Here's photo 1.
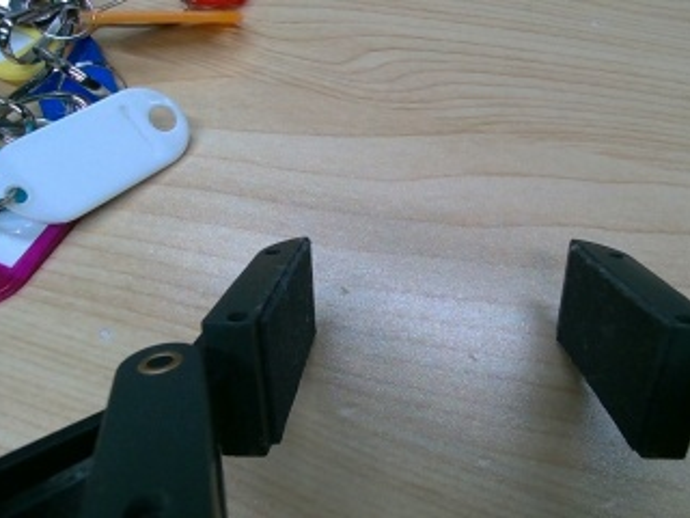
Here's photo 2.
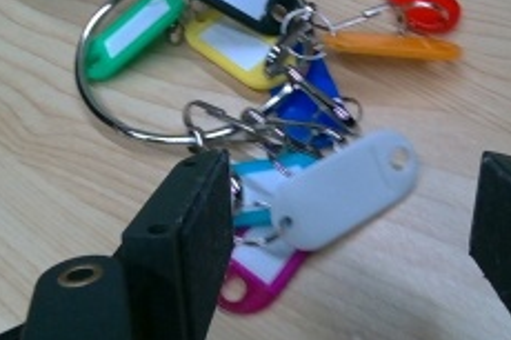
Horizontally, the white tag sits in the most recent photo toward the right.
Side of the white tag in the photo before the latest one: left.
